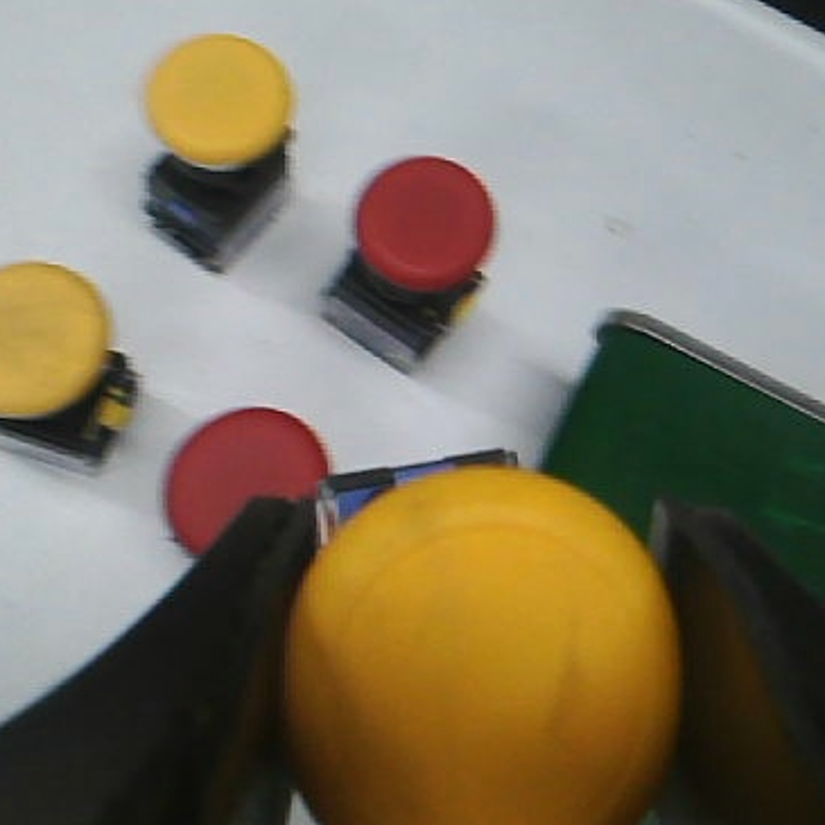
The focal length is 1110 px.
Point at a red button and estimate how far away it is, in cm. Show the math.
Pixel: (423, 215)
Edges: (363, 193), (485, 253)
Size in the image = √((485 - 363)² + (253 - 193)²) = 136 px
Actual size ≈ 3.5 cm
Distance = focal length · actual size / size in the image = 1110 · 3.5 / 136 = 28.6 cm
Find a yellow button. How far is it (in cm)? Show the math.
Pixel: (218, 100)
Edges: (148, 100), (292, 100)
Size in the image = 292 - 148 = 144 px
Actual size ≈ 3.6 cm
Distance = focal length · actual size / size in the image = 1110 · 3.6 / 144 = 27.8 cm
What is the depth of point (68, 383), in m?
0.253
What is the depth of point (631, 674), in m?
0.102
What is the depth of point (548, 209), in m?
0.374
